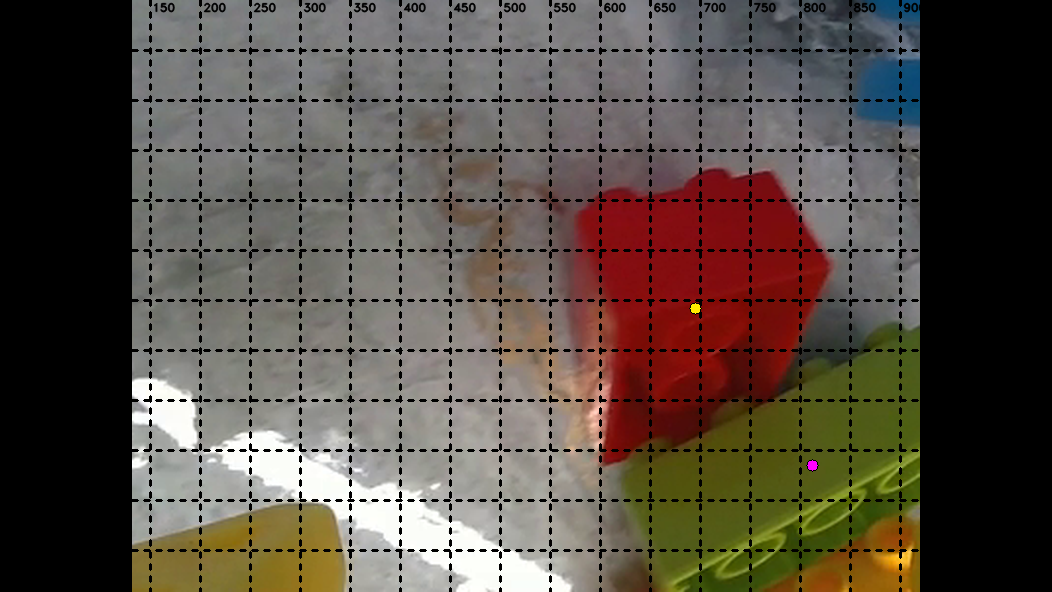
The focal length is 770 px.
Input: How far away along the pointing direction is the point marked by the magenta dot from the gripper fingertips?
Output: 2.8 cm
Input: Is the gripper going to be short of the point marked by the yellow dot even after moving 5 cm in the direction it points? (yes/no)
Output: no
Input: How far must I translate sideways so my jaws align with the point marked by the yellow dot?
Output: 0.9 cm to the right
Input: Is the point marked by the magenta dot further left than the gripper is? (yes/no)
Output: no
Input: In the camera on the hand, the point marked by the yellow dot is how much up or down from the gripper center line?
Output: 2.0 cm up
